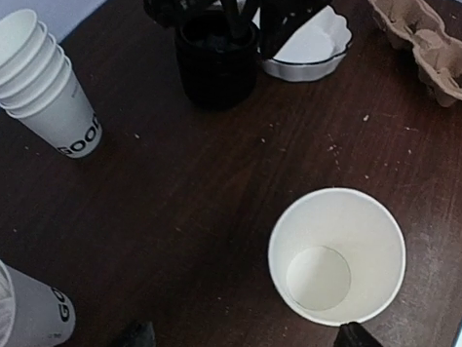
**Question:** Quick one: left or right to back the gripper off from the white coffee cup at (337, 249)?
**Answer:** left

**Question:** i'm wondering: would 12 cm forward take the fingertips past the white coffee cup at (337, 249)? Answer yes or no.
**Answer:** no

